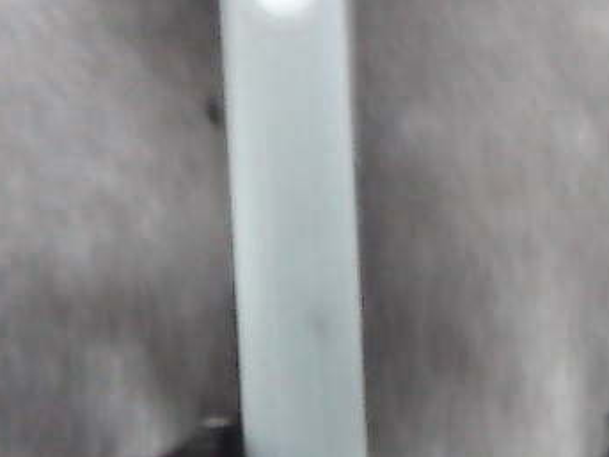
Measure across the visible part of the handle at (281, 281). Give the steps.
Real span ~ 1.9 cm
Opposite edges: (235, 283), (359, 278)
Span in pixels = sqrt((359 - 235)**2 + (283 - 278)**2) = 124 px
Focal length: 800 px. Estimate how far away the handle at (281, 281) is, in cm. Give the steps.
Distance = focal length * real span / span in pixels = 800 * 1.9 / 124 = 12.3 cm
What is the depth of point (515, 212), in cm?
14.6
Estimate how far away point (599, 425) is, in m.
0.144
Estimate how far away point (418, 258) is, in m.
0.142
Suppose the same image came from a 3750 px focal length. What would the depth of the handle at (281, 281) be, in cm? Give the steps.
Distance = focal length * real span / span in pixels = 3750 * 1.9 / 124 = 57.5 cm
